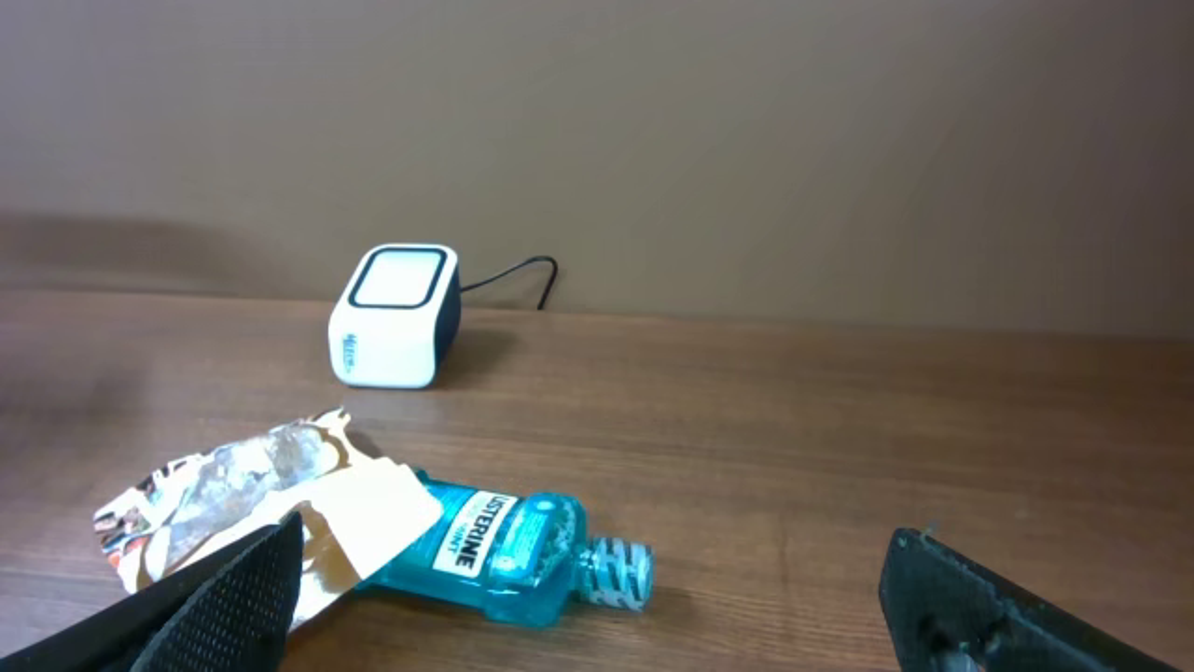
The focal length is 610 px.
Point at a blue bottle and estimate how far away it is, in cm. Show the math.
Pixel: (508, 559)
Opposite edges: (418, 540), (652, 577)
Span in pixels = sqrt((652 - 418)**2 + (577 - 540)**2) = 237 px
Real span ~ 11.3 cm
Depth = focal length * real span / span in pixels = 610 * 11.3 / 237 = 29.1 cm
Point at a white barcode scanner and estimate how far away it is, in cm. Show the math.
Pixel: (396, 316)
Opposite edges: (331, 316), (459, 316)
Span in pixels = 459 - 331 = 128 px
Real span ~ 10.5 cm
Depth = focal length * real span / span in pixels = 610 * 10.5 / 128 = 50.0 cm
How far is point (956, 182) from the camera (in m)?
0.536
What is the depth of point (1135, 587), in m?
0.317
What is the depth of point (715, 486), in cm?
38.9
